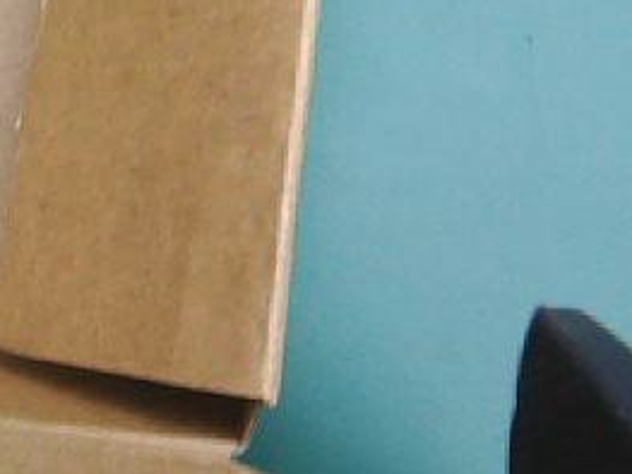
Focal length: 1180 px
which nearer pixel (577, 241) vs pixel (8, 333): Pixel (8, 333).
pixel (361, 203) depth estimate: 363 mm.
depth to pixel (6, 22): 355 mm.
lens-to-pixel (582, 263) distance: 363 mm.
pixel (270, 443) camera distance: 355 mm.
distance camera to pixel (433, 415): 358 mm.
